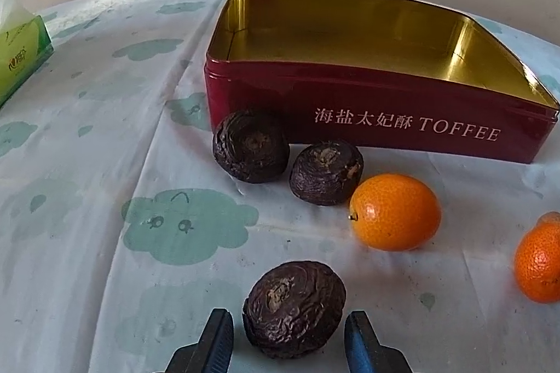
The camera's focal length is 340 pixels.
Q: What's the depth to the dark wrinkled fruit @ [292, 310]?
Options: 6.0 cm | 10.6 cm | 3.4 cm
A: 10.6 cm
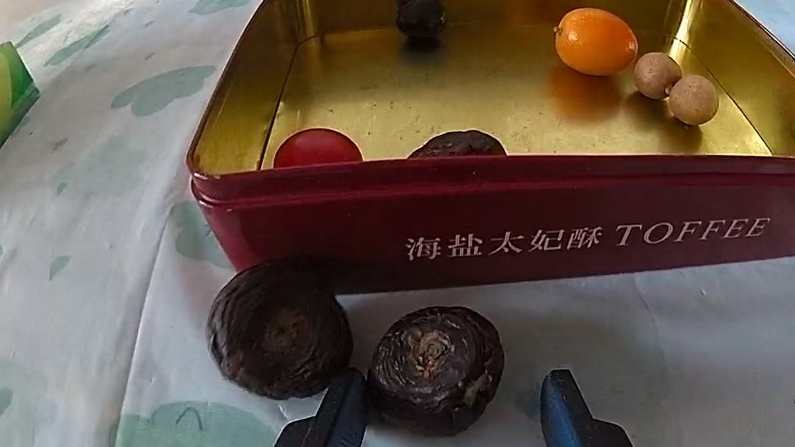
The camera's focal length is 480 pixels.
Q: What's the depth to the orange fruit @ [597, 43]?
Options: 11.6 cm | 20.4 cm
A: 20.4 cm
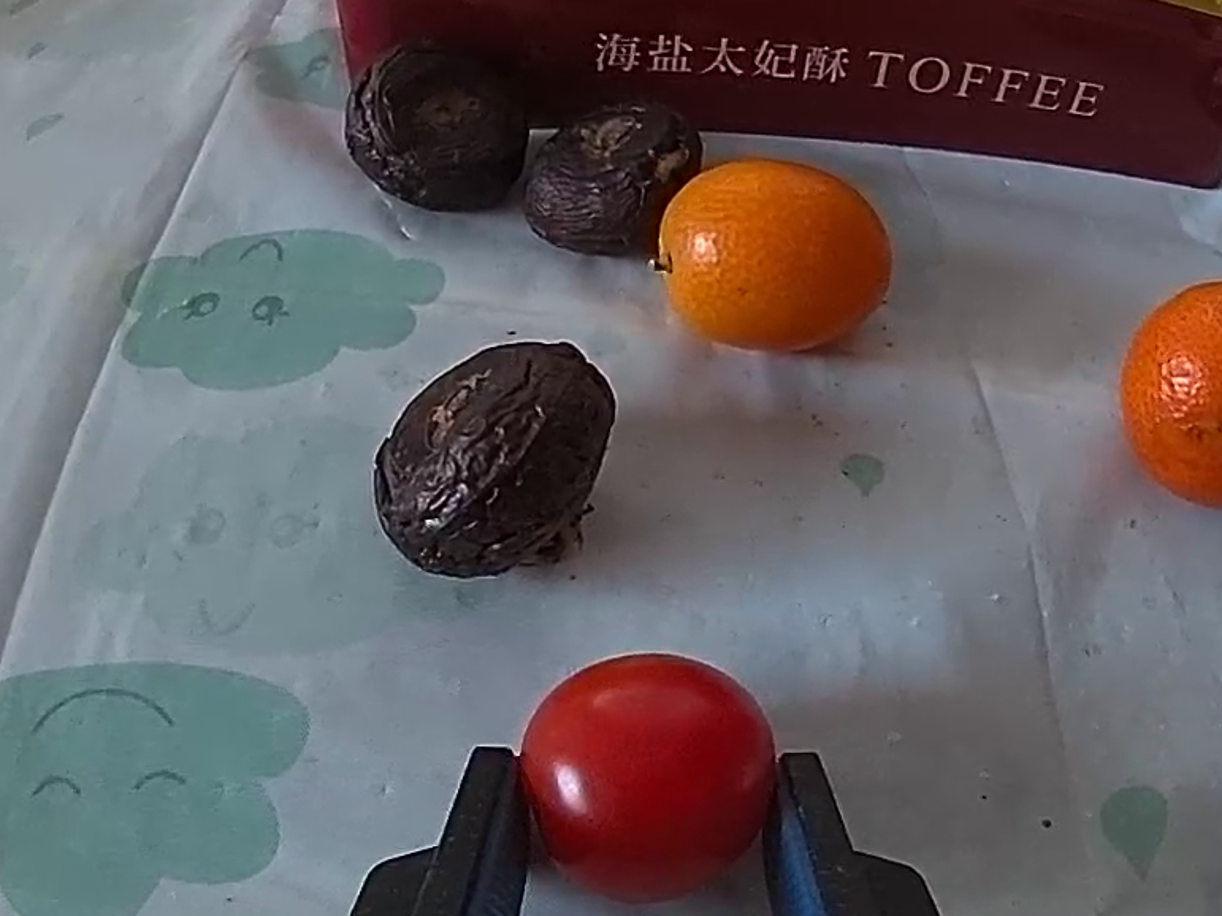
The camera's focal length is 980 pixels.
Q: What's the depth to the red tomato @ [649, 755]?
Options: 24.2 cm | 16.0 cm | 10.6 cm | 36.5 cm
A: 10.6 cm
